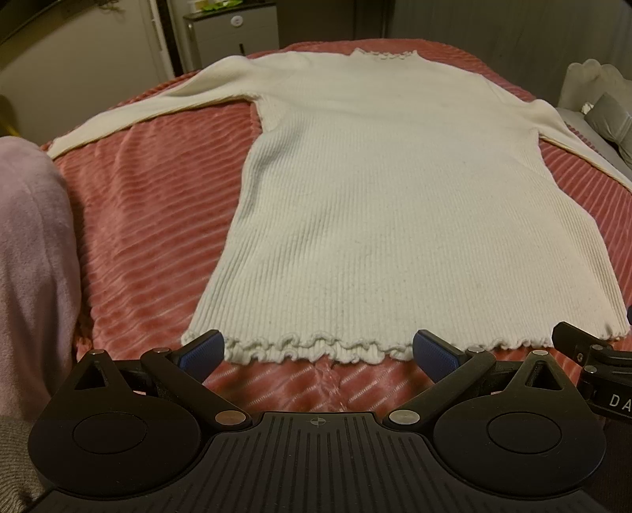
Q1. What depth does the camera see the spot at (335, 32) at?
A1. Its depth is about 59.6 in.

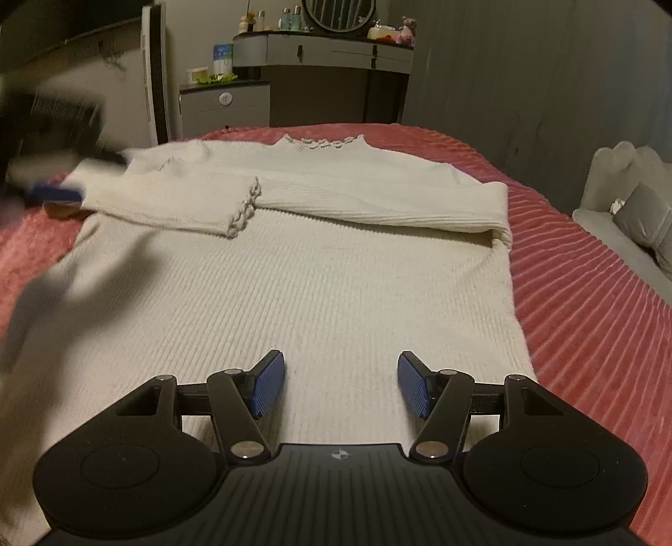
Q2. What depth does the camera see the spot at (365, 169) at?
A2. Its depth is about 13.9 in.

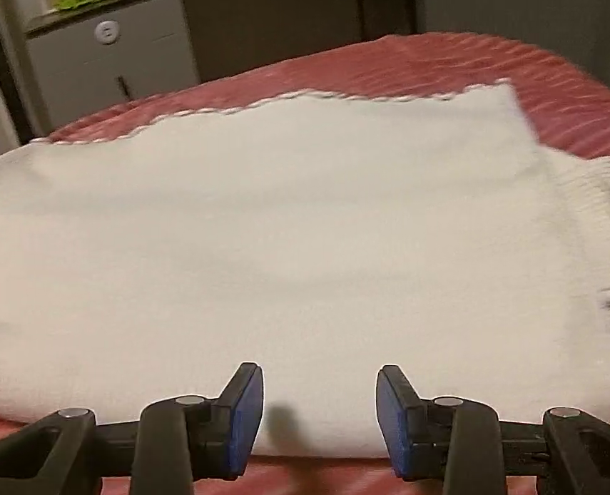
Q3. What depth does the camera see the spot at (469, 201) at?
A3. Its depth is about 10.3 in.

